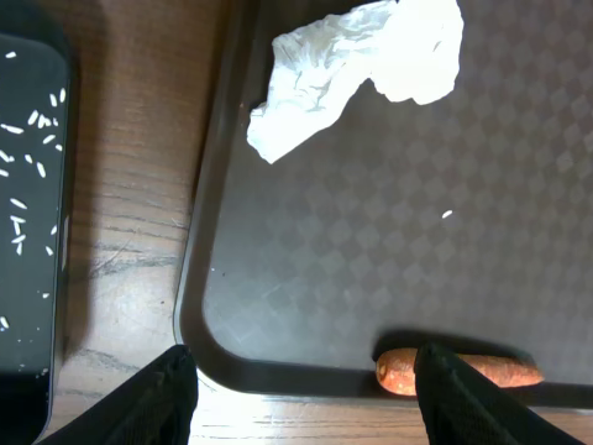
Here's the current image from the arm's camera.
relative depth pixel [147, 313] wrt pixel [351, 20] ... 0.031 meters.
deeper of pixel [239, 142] and pixel [377, 50] ... Pixel [239, 142].
viewer distance to pixel [79, 258] ... 0.199 meters.
range to pixel [264, 92] ... 0.202 meters.
Euclidean pixel [239, 142]–pixel [264, 92] ... 0.028 meters.
pixel [418, 52] range from camera ... 0.181 meters.
Distance (pixel [377, 50], pixel [418, 52]) ... 0.020 meters.
